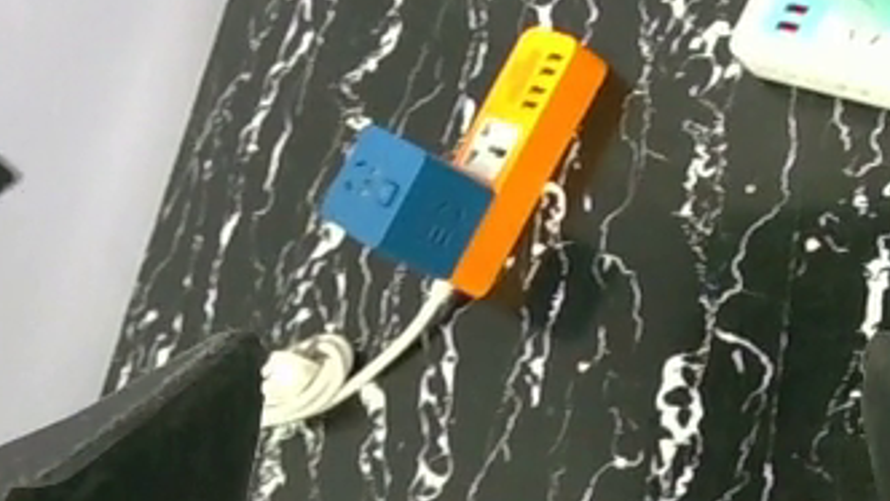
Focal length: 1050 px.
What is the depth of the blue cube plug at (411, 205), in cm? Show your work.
Real span ≈ 8.0 cm
Edges: (341, 170), (471, 235)
Apparent span = √((471 - 341)² + (235 - 170)²) = 145 px
Distance from the camera = focal length × real span / apparent span = 1050 × 8.0 / 145 = 57.9 cm
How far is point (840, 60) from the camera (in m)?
0.491
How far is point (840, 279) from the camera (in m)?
0.480
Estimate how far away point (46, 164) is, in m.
0.872
